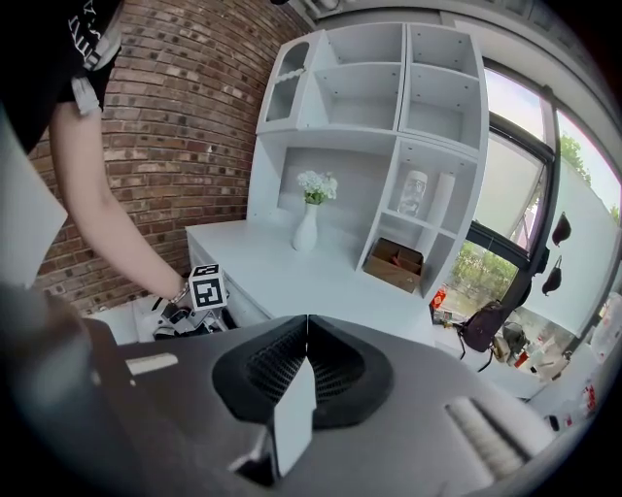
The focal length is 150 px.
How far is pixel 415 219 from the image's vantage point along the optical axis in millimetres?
387

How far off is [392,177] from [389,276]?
331 mm

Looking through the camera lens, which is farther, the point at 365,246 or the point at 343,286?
the point at 365,246

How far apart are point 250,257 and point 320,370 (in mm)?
459

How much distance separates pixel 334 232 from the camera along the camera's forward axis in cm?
79.0

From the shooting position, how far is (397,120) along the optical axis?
34.4 centimetres

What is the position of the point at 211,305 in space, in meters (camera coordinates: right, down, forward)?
(-0.183, 0.116, 0.237)

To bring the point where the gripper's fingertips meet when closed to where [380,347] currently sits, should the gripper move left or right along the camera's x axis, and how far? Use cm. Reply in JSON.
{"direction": "right", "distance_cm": 4.3}

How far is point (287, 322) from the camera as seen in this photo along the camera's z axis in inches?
3.65

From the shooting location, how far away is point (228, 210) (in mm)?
858

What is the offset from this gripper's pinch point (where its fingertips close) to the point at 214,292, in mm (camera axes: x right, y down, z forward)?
(-170, 38, 135)

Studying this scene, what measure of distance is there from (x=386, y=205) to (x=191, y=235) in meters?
0.765

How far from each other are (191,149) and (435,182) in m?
1.178

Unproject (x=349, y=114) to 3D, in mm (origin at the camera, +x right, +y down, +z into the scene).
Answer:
(214, -683, 607)

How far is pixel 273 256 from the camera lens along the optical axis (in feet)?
1.728

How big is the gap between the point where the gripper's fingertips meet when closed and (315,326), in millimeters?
18

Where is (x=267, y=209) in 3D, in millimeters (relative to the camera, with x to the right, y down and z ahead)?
(-272, -234, 950)

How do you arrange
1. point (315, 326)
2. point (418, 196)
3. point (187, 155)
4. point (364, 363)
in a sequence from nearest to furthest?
point (364, 363)
point (315, 326)
point (418, 196)
point (187, 155)

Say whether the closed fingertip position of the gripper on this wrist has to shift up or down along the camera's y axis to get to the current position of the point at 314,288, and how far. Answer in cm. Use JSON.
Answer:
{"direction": "down", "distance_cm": 7.4}

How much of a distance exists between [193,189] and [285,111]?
60.7 centimetres

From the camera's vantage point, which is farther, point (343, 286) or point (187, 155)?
point (187, 155)

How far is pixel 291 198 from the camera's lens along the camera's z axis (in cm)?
96.6

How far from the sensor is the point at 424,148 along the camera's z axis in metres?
0.333

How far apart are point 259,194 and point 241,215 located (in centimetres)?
22.0

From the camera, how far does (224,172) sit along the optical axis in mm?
729

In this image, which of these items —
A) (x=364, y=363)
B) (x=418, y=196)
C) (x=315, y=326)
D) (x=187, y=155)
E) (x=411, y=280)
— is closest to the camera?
(x=364, y=363)

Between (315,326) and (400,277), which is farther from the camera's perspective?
(400,277)
